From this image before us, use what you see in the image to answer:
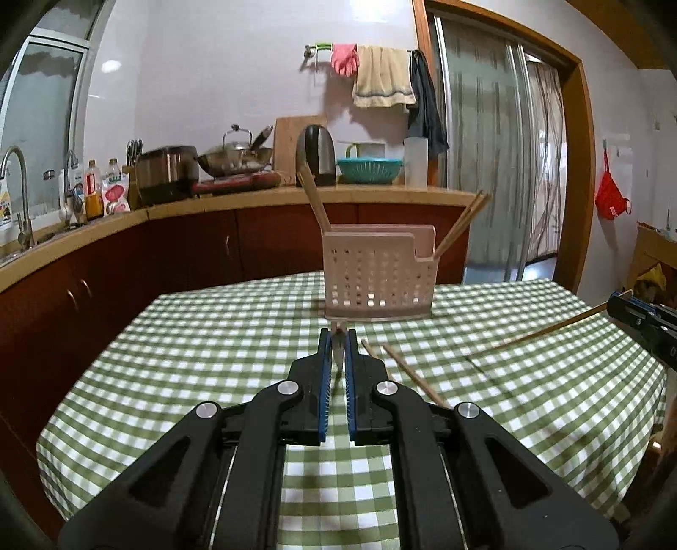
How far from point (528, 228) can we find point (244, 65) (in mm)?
2037

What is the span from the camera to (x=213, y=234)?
760 millimetres

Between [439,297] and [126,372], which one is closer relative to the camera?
[126,372]

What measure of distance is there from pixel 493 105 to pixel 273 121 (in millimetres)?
1462

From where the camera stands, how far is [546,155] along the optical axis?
138.5cm

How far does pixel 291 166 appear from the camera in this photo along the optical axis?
1161mm

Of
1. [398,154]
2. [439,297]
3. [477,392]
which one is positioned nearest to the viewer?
[477,392]

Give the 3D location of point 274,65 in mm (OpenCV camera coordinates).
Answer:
(-332, -1085, 1012)

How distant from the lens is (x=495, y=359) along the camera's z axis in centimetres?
30.7

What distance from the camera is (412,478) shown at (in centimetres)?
4.0

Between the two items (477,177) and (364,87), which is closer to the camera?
(364,87)

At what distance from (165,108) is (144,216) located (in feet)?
3.002

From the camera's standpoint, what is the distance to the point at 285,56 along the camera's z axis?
39.11 inches

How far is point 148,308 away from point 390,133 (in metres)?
1.251

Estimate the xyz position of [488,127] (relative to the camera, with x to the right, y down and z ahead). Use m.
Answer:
(1.022, -0.988, 1.350)

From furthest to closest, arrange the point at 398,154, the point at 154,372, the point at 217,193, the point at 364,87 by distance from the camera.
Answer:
the point at 398,154, the point at 364,87, the point at 217,193, the point at 154,372

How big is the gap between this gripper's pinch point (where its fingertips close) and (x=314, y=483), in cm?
15.2

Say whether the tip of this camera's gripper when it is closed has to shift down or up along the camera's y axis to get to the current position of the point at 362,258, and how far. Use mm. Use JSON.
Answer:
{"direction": "up", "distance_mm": 57}

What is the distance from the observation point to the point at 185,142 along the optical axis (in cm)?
113.3

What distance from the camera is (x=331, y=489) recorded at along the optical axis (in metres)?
0.164

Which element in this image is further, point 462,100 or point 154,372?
point 462,100

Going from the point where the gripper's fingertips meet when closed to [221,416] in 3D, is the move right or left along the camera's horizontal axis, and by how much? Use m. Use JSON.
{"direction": "left", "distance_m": 0.032}

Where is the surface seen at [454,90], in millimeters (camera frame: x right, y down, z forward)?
(758, -1193, 1273)

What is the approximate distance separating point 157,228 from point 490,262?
1.977 m

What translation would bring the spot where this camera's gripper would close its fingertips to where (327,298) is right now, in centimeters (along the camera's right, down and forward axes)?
(-1.7, 0.5, 28.9)

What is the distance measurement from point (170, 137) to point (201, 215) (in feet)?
2.873

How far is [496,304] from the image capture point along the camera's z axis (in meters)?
0.452
